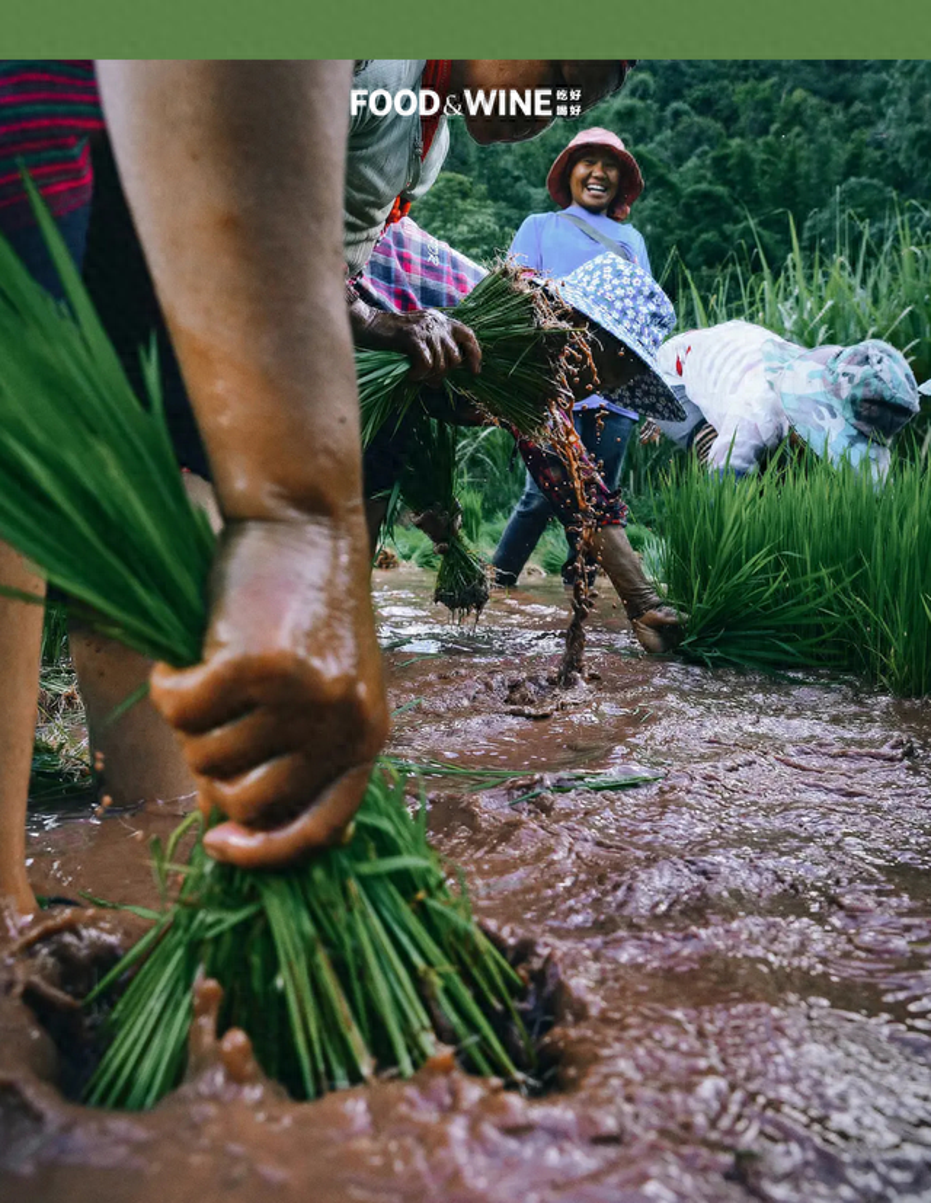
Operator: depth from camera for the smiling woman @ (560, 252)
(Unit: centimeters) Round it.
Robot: 472
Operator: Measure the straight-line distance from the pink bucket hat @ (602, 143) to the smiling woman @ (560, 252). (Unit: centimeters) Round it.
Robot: 42
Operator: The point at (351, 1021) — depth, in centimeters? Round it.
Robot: 191
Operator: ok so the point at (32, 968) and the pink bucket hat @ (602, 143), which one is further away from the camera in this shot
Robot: pink bucket hat @ (602, 143)
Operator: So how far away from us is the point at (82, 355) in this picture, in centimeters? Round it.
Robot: 191
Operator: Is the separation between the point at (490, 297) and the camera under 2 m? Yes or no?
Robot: No.
